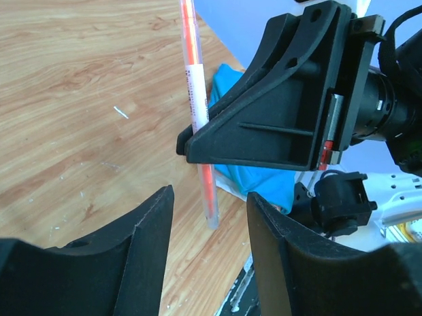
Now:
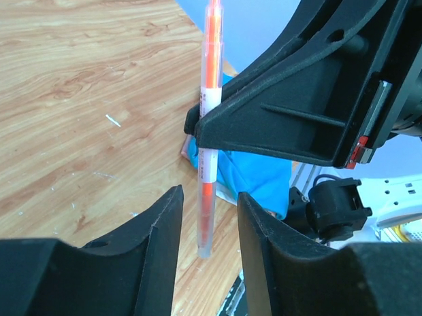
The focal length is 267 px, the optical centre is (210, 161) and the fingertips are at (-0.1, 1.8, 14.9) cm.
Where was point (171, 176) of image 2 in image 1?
[178, 168]
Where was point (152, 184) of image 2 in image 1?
[158, 176]
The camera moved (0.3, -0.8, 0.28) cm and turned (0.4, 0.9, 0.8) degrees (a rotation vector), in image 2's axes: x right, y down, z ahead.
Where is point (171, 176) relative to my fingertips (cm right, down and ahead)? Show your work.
In image 1: (178, 168)
Lens distortion: small
With the camera's turn undone = (178, 168) rotated by (-0.4, -0.9, -0.8) degrees = (174, 170)
Parallax in y = 170 - 176 = -6 px, too small to triangulate
Estimated depth ~ 40.7 cm
Right of the camera = (x - centre x) * depth / focal length = (171 - 210) * 40.7 / 267 = -5.9 cm
Down from the camera = (y - centre y) * depth / focal length = (176 - 161) * 40.7 / 267 = 2.3 cm
From the fingertips = (right, down, depth) - fingertips = (-5.9, 2.3, 40.7) - (-0.1, 1.8, 14.9) = (-5.8, 0.5, 25.8) cm
Would the fingertips close on that exact spot? no
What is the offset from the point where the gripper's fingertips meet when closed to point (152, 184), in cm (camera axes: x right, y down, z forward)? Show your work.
In image 1: (158, 176)
Lens distortion: small
With the camera's turn undone = (158, 176) rotated by (-0.4, -0.9, -0.8) degrees = (154, 179)
Parallax in y = 179 - 184 = -5 px, too small to triangulate
Estimated depth ~ 38.0 cm
Right of the camera = (x - centre x) * depth / focal length = (152 - 210) * 38.0 / 267 = -8.3 cm
Down from the camera = (y - centre y) * depth / focal length = (184 - 161) * 38.0 / 267 = 3.3 cm
From the fingertips = (right, down, depth) - fingertips = (-8.3, 3.3, 38.0) - (-0.1, 1.8, 14.9) = (-8.2, 1.5, 23.1) cm
Would the fingertips close on that exact spot? no
